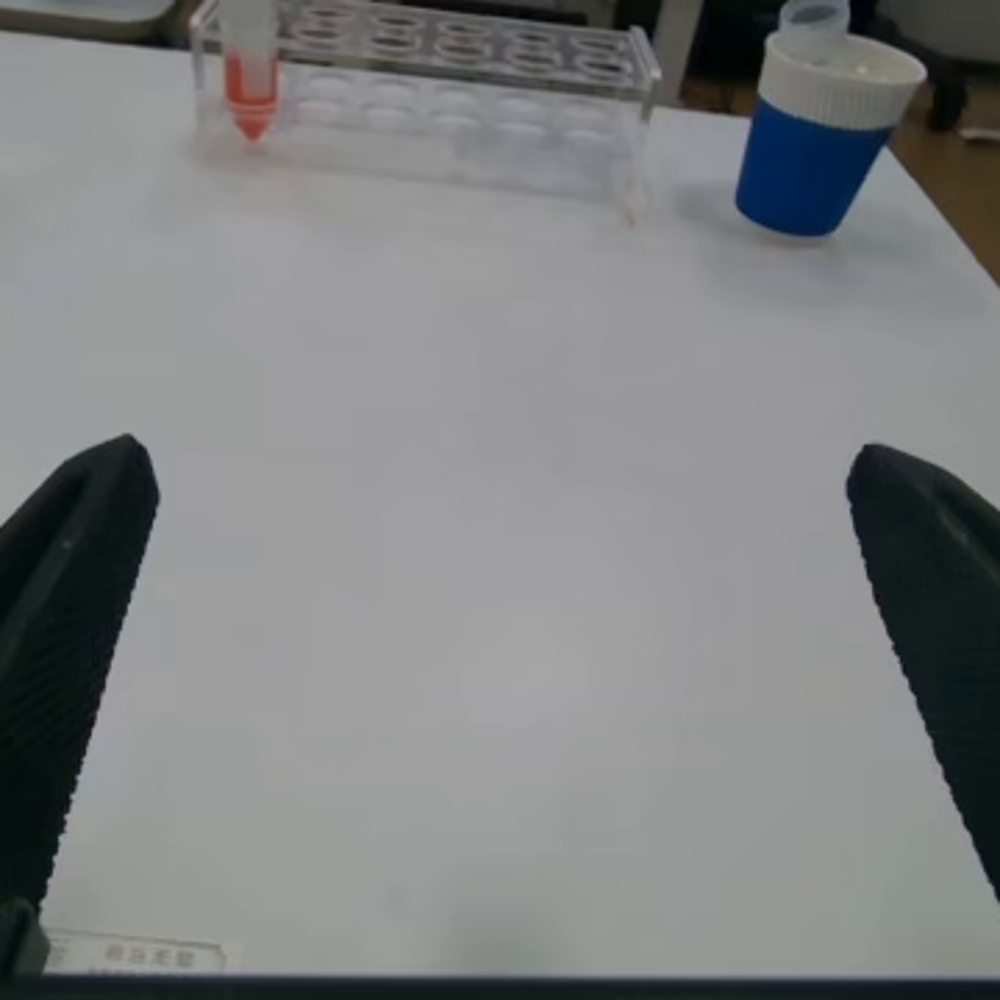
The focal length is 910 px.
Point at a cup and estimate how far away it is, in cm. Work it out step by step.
Pixel: (840, 93)
Edge pixels: (753, 121), (879, 147)
Span in pixels = sqrt((879 - 753)^2 + (147 - 121)^2) = 129 px
Physical span: about 6.5 cm
Distance from the camera = focal length * physical span / span in pixels = 910 * 6.5 / 129 = 45.9 cm
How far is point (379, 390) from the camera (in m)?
0.370
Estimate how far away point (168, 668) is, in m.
0.264
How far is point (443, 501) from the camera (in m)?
0.327
